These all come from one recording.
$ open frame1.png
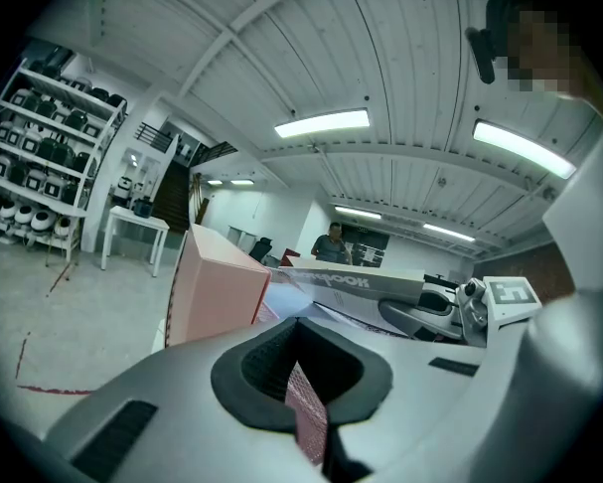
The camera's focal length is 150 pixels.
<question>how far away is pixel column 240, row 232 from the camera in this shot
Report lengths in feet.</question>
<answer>Around 13.9 feet</answer>
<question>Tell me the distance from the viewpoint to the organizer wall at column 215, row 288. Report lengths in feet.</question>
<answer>Around 0.3 feet</answer>
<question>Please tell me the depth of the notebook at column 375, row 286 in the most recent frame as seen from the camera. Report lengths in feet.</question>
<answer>Around 0.6 feet</answer>
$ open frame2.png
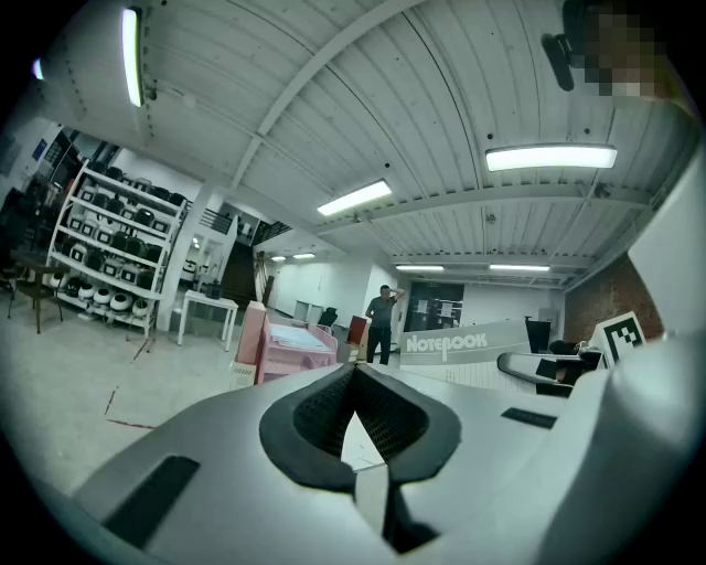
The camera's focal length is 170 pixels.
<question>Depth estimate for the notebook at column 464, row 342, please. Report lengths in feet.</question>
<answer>Around 0.7 feet</answer>
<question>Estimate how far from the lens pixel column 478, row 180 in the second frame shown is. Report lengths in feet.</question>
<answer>Around 5.0 feet</answer>
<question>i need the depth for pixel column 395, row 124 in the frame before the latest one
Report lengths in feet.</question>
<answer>Around 4.6 feet</answer>
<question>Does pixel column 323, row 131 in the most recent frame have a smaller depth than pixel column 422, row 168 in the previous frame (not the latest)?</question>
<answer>Yes</answer>
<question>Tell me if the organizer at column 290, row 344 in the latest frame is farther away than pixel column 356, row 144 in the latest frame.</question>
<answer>No</answer>
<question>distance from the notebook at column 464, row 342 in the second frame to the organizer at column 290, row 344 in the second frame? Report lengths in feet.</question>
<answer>Around 1.6 feet</answer>
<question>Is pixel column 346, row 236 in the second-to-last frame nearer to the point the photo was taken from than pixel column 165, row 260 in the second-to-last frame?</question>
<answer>No</answer>
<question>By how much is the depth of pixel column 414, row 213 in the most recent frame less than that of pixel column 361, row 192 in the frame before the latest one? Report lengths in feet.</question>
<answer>3.7 feet</answer>
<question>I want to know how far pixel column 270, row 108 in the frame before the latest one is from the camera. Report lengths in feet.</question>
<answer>Around 5.8 feet</answer>
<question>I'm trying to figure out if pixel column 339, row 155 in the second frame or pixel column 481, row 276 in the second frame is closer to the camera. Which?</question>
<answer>Pixel column 339, row 155 in the second frame</answer>
